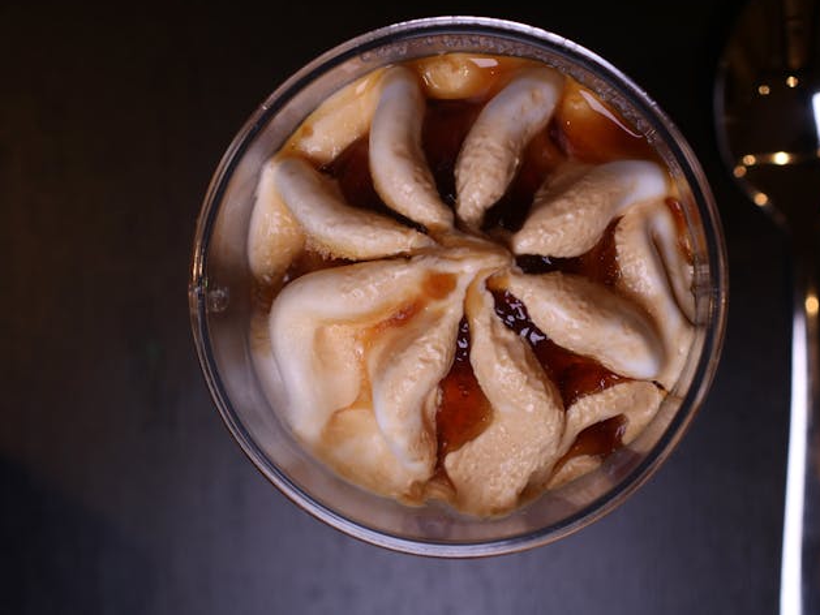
Is the clear glass cup or is the spoon bowl at 801,98 the farther one from the camera? Reply in plain English.
It would be the spoon bowl.
How wide is the glass rim from the gripper's point of view (meters)? Reply in plain English.
Somewhere near 0.085 m.
Would a 0.04 m slot accommodate the clear glass cup widthwise?
no
i need the depth for the glass rim
Report lengths in meters. Reply in plain English.
About 0.207 m from the camera.
Does the dessert in glass fit in 0.04 m of space side to side?
no
